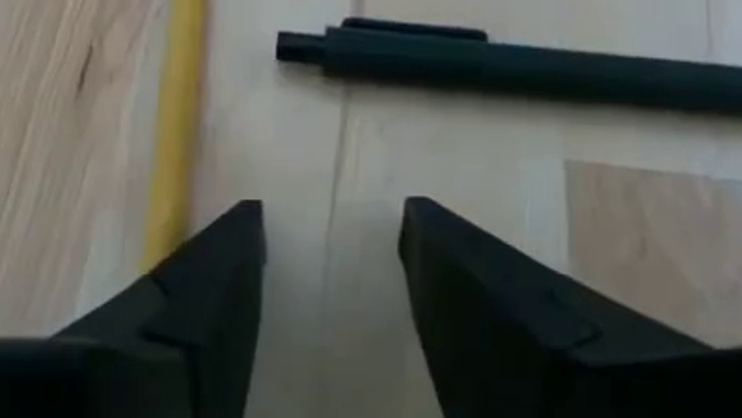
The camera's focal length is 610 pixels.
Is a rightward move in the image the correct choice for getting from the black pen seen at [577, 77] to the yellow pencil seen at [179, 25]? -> No
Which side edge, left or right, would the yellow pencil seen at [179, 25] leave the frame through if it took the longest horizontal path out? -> Right
